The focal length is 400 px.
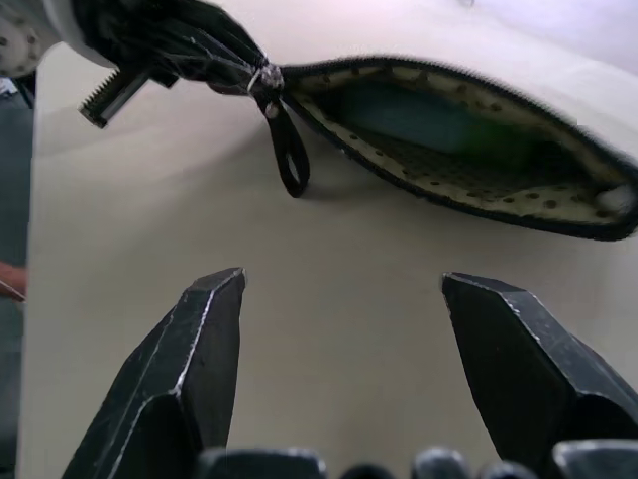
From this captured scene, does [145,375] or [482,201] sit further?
[482,201]

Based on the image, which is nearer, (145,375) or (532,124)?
(145,375)

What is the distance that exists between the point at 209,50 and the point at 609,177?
0.567 ft

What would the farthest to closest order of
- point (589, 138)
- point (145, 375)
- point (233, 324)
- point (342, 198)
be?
point (342, 198), point (589, 138), point (233, 324), point (145, 375)

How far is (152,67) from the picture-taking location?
193 mm

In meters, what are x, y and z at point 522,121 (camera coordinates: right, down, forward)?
(0.085, -0.049, 0.165)

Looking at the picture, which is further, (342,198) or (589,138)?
(342,198)

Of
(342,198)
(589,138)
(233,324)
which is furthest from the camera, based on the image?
(342,198)

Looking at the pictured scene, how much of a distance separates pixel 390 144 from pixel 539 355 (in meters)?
0.154

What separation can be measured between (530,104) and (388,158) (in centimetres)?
6.5

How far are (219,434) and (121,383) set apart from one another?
0.019m

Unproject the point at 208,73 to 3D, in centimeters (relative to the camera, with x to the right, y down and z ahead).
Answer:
(-5.3, -8.0, 18.9)

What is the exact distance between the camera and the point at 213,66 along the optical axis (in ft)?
0.601

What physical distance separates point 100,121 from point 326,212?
0.379 ft

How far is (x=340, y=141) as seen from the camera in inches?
7.98

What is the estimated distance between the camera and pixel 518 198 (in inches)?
6.56

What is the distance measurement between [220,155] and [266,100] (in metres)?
0.059

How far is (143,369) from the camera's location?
61 mm

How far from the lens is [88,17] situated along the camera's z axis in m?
0.176

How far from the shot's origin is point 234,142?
0.787ft

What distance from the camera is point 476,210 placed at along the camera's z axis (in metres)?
0.170

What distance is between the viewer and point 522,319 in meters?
0.069

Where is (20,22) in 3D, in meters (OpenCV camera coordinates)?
(-0.176, -0.128, 0.229)
